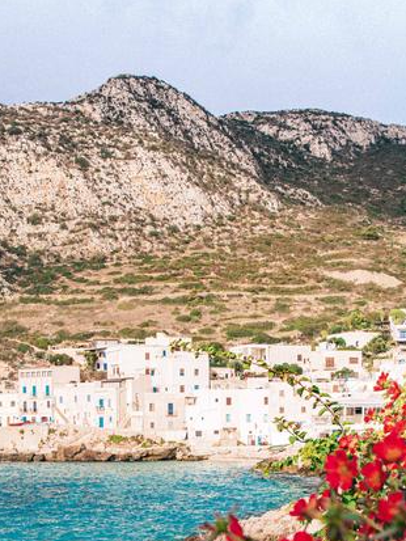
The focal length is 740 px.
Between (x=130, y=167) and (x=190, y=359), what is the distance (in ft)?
107

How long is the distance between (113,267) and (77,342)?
1387cm

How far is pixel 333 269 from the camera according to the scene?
2413 inches

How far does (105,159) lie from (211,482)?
48438mm

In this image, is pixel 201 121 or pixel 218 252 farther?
pixel 201 121

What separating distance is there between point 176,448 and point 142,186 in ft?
120

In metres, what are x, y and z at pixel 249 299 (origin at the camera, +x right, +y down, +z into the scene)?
(3.55, 2.26, 56.61)

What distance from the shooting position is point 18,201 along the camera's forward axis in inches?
2712

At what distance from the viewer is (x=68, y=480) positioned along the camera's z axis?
32967 mm

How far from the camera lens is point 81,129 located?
76709mm

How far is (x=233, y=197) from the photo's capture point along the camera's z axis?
72.6m

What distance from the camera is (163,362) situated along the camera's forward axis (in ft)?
143

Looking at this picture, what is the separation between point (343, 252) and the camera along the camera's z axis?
64.1m

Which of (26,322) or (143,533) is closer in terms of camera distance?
(143,533)

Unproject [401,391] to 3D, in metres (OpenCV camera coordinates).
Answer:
(1.19, 0.72, 4.37)

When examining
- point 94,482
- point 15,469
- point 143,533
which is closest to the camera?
point 143,533

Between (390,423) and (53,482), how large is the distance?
3073cm

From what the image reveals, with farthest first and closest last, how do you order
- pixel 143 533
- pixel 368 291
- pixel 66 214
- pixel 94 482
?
pixel 66 214 > pixel 368 291 > pixel 94 482 > pixel 143 533

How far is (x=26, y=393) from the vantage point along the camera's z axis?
1829 inches

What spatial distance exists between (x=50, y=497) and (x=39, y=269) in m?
39.8

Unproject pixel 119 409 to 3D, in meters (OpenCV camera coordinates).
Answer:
(-5.05, 8.42, 43.94)

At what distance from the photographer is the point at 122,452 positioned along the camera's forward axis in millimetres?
40262

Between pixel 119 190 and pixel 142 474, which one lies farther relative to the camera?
pixel 119 190
